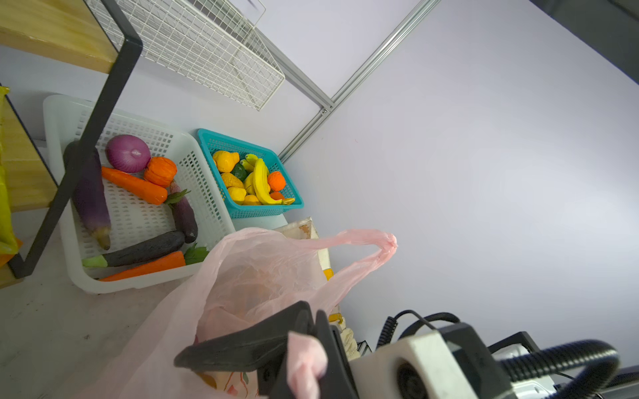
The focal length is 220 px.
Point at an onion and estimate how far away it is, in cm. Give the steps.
Pixel: (127, 148)
Edge pixels: (119, 169), (135, 136)
Apparent size = sqrt((135 - 119)^2 + (169 - 136)^2) = 37 px
Physical size: about 7.1 cm
Depth = focal length * physical size / apparent size = 220 * 7.1 / 37 = 42.2 cm
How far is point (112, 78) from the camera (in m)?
0.178
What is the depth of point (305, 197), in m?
0.929
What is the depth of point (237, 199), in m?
0.661
